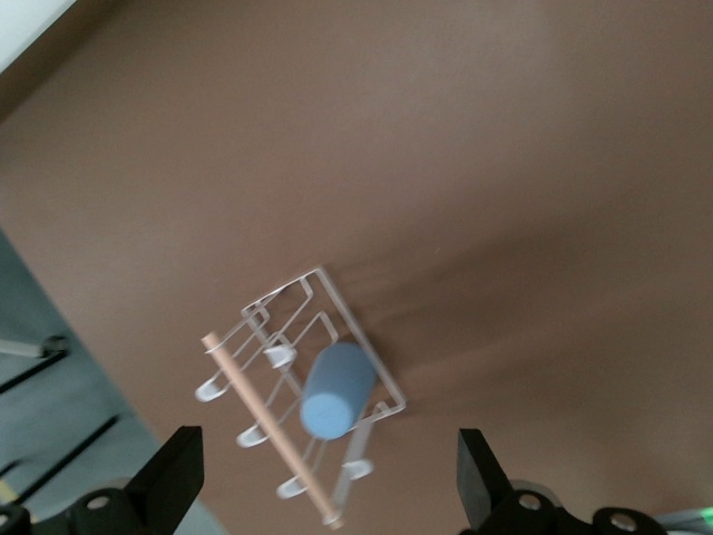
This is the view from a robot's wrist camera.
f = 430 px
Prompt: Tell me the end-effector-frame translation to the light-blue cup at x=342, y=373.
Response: Left: 0.010 m / down: 0.077 m / forward: 0.307 m.

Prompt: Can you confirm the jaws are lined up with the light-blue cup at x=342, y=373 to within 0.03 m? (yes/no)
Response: No.

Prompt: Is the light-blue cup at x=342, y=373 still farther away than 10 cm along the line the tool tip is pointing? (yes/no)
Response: Yes.

